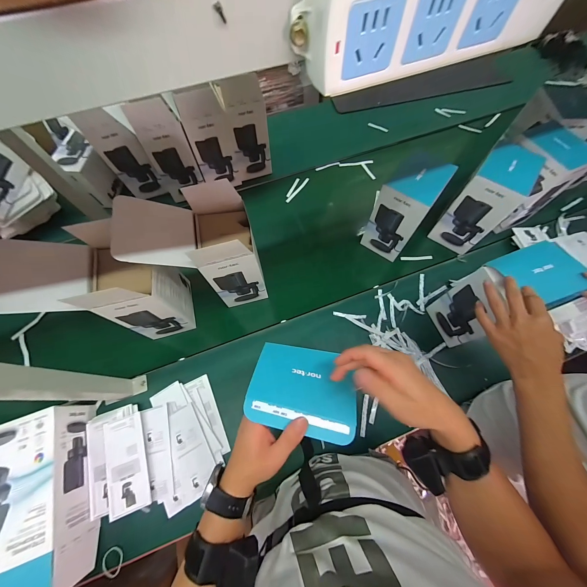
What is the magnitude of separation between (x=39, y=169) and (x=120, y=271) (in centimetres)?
42.3

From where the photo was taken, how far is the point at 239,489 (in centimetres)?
29.9

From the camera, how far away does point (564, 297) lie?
0.461m

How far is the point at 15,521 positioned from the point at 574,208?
157.7 centimetres

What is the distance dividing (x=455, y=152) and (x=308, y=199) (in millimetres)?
666

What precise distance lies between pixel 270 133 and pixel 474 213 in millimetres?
885

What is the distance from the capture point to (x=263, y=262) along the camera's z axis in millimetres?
805

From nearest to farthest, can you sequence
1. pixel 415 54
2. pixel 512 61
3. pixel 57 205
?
pixel 415 54, pixel 57 205, pixel 512 61

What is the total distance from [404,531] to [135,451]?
54.4 centimetres

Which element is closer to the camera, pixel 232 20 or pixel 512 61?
pixel 232 20

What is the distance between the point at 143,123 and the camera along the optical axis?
615 mm

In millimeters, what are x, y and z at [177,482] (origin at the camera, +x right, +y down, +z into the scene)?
(-247, 402, 525)

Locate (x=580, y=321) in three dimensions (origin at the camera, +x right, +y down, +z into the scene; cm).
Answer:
(70.9, 6.8, 61.0)

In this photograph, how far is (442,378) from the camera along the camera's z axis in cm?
60.2

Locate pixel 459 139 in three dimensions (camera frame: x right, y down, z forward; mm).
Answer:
(691, -641, 1030)

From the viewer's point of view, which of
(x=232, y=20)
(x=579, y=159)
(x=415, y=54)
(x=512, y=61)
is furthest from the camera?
(x=512, y=61)

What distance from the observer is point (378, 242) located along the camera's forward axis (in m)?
0.722

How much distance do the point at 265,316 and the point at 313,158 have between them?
2.529 feet

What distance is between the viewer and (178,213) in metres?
0.510

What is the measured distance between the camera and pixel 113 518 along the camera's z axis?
0.486 meters

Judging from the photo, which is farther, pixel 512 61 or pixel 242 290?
pixel 512 61

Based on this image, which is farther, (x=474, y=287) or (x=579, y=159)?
(x=579, y=159)

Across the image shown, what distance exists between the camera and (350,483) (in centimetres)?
37.6
